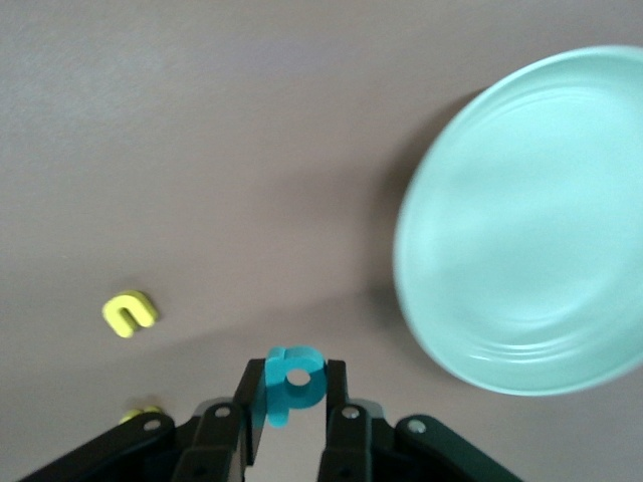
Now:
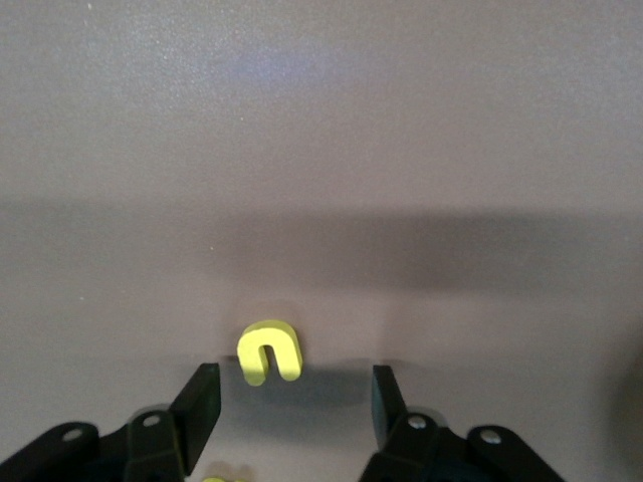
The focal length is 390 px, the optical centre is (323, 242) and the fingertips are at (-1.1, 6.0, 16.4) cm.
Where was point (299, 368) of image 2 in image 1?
[153, 319]
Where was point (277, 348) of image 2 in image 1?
[132, 308]
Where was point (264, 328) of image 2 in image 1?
[118, 297]
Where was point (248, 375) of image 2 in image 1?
[117, 328]
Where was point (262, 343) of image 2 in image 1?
[119, 307]
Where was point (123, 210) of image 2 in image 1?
out of view
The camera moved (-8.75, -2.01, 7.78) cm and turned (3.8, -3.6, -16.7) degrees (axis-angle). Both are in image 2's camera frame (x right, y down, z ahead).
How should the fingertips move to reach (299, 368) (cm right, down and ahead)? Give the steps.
In image 1: (153, 319)
Lens distortion: small
With the camera's turn undone = (153, 319) rotated by (-3.8, 3.6, 16.7) degrees = (161, 295)
Shift in x = 161 - 299 = -138 px
Pixels from centre = 161 - 323 = -162 px
Depth = (focal length * move right - pixels from centre * move ahead) / shift = (390 * (-8.75) - (-162) * 7.78) / (-138) = (-3412.5 - (-1260.36)) / (-138) = -2152.14 / (-138) = 15.6 cm
Right of the camera = (x - centre x) * depth / focal length = (299 - 323) * 15.6 / 390 = -1.0 cm
Down from the camera = (y - centre y) * depth / focal length = (368 - 242) * 15.6 / 390 = 5.0 cm
From the fingertips = (right, down, depth) - fingertips = (-1.0, 5.0, 15.6) - (-1.1, 6.0, 16.4) = (0.1, -1.0, -0.8) cm
Would the fingertips close on that exact spot? yes
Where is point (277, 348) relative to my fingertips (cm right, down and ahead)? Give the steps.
In image 1: (132, 308)
Lens distortion: small
With the camera's turn undone = (132, 308) rotated by (-3.8, 3.6, 16.7) degrees = (146, 279)
Shift in x = 146 - 277 = -131 px
Pixels from centre = 146 - 323 = -177 px
Depth = (focal length * move right - pixels from centre * move ahead) / shift = (390 * (-8.75) - (-177) * 7.78) / (-131) = (-3412.5 - (-1377.06)) / (-131) = -2035.44 / (-131) = 15.5 cm
Right of the camera = (x - centre x) * depth / focal length = (277 - 323) * 15.5 / 390 = -1.8 cm
Down from the camera = (y - centre y) * depth / focal length = (348 - 242) * 15.5 / 390 = 4.2 cm
From the fingertips = (right, down, depth) - fingertips = (-1.8, 4.2, 15.5) - (-1.1, 6.0, 16.4) = (-0.7, -1.8, -0.9) cm
Would the fingertips close on that exact spot? no
